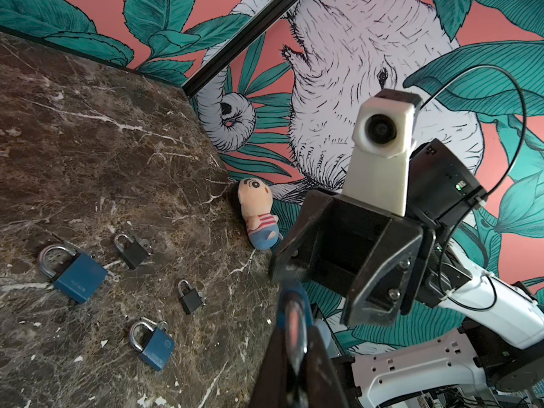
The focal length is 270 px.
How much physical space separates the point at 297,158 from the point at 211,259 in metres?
0.369

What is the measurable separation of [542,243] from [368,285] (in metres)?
0.735

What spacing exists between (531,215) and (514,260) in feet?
0.353

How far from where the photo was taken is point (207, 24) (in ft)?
2.233

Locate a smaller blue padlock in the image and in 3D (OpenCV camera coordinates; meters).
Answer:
(154,346), at (-0.151, 0.172, 0.387)

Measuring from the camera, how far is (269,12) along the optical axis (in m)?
0.729

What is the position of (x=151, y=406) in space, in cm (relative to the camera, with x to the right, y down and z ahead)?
(-14.5, 22.8, 36.5)

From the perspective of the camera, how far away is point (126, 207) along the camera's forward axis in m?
0.467

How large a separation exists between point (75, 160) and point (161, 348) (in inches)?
11.16

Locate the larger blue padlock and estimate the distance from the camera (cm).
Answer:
(79, 276), 35.1 cm

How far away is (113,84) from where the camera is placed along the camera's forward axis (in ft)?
1.875

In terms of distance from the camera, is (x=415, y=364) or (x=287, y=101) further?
(x=287, y=101)

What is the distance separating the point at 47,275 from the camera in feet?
1.101

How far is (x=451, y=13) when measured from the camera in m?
0.584

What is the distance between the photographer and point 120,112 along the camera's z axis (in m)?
0.555

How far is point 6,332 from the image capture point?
0.966 ft

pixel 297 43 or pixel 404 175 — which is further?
pixel 297 43

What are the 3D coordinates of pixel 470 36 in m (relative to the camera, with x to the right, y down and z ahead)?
(0.460, -0.362, 0.576)

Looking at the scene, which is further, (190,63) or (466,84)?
(190,63)
